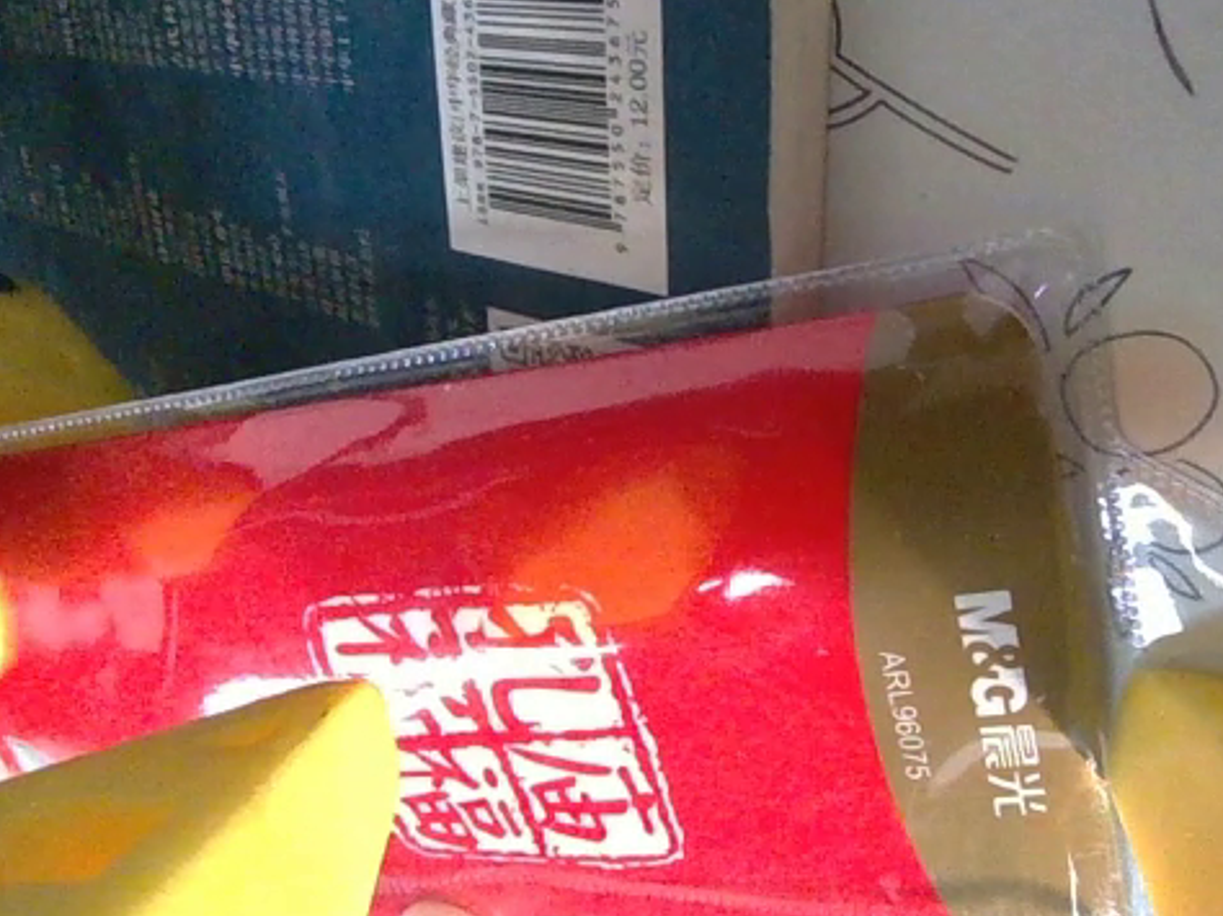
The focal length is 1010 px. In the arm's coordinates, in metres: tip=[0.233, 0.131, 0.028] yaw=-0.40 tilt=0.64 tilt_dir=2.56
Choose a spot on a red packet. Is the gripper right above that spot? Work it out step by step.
Red packet: pixel (612, 571)
Where the gripper would land: (769, 712)
Offset right in the image ≈ -0.013 m
Offset up in the image ≈ 0.014 m
Image right, in the arm's axes = (cos(yaw), sin(yaw)) = (cos(-0.40), sin(-0.40)) = (0.921, -0.389)
Image up, in the arm's axes = (-sin(yaw), cos(yaw)) = (0.389, 0.921)
Move = offset right × image right + offset up × image up = -0.013 × (0.921, -0.389) + 0.014 × (0.389, 0.921) = (-0.007, 0.018) m
Goal = tip + move = (0.233, 0.131) + (-0.007, 0.018) = (0.226, 0.149) m
Length of the move = √((-0.007)² + 0.018²) = 0.019 m
Lined up (within 0.02 m)? 0.019 < 0.02, so yes
